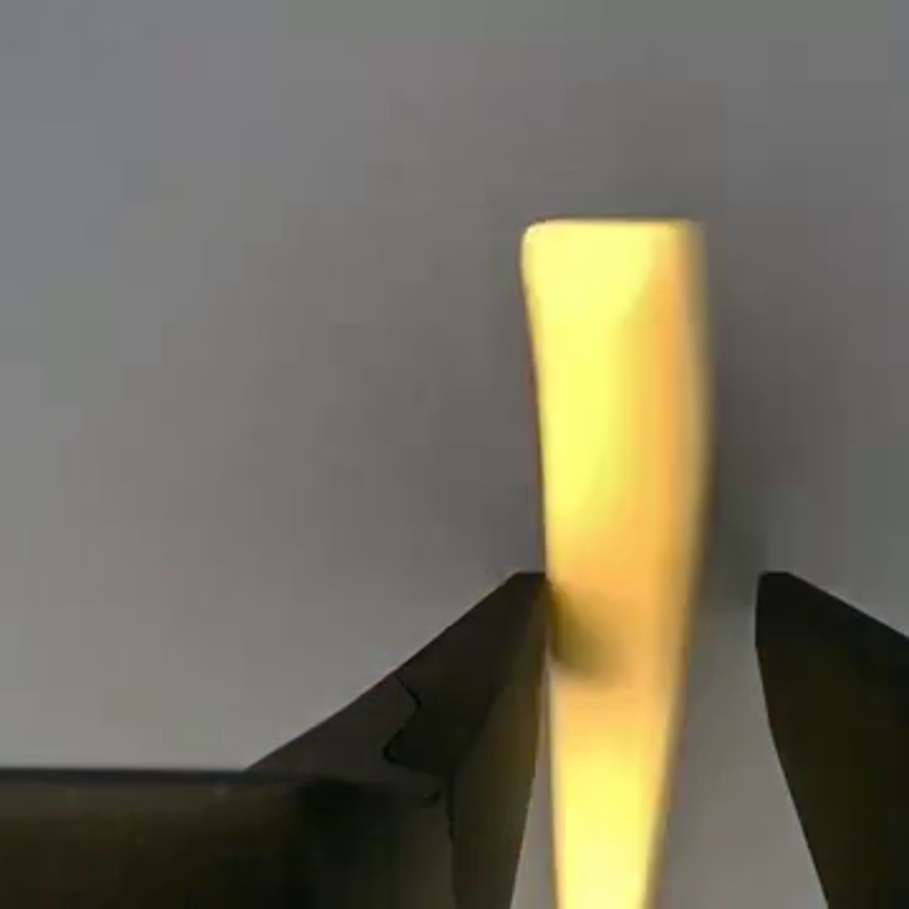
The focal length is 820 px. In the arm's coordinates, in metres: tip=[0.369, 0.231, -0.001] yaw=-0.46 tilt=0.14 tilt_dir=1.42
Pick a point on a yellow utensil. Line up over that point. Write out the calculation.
Yellow utensil: pixel (617, 455)
Spot straight below the gripper: (648, 605)
Error right in the image: about -0.005 m
Error up in the image: about 0.023 m
Image right, in the arm's axes = (cos(yaw), sin(yaw)) = (cos(-0.46), sin(-0.46)) = (0.896, -0.444)
Image up, in the arm's axes = (-sin(yaw), cos(yaw)) = (0.444, 0.896)
Move = error right * image right + error up * image up = -0.005 * (0.896, -0.444) + 0.023 * (0.444, 0.896) = (0.006, 0.023) m
Target = tip + move = (0.369, 0.231) + (0.006, 0.023) = (0.375, 0.254) m
Length of the move = sqrt(0.006^2 + 0.023^2) = 0.024 m
Lined up to begin with (within 0.02 m)? 0.024 >= 0.02, so no
